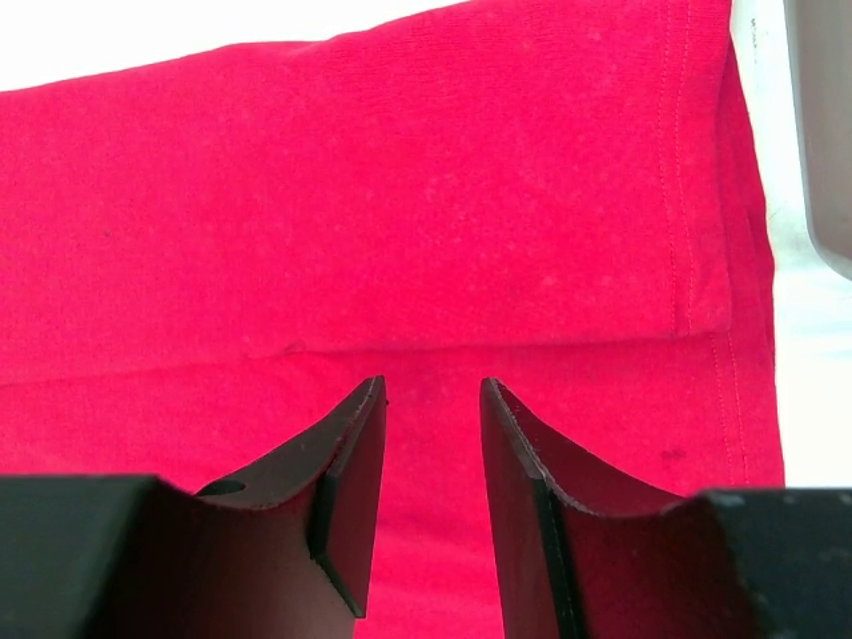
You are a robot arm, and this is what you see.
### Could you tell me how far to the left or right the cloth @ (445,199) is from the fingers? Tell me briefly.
Around 0.005m to the right.

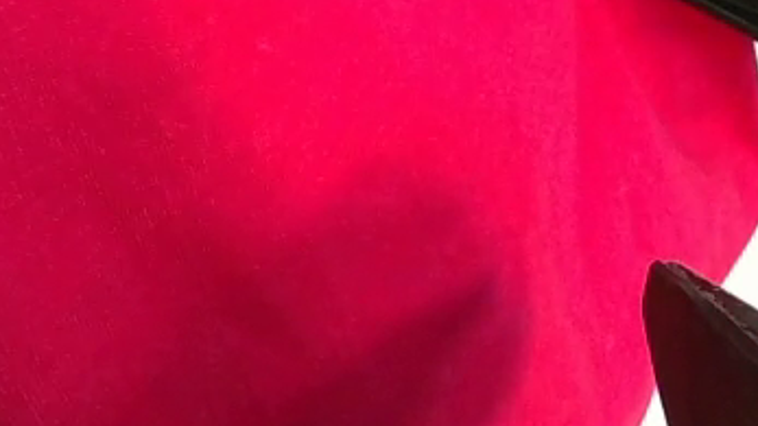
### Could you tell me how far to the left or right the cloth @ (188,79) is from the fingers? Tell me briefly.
Around 0.028m to the left.

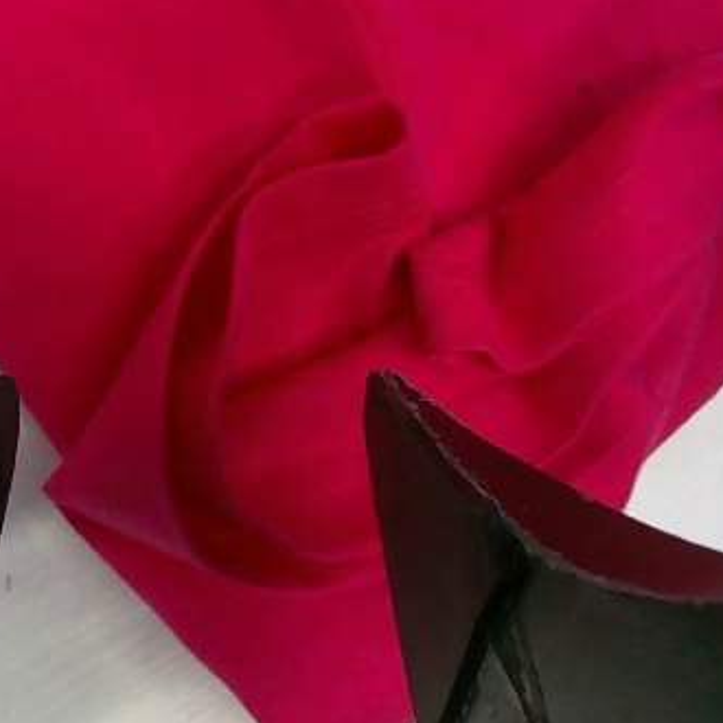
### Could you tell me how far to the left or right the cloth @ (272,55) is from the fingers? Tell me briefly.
Around 0.016m to the right.

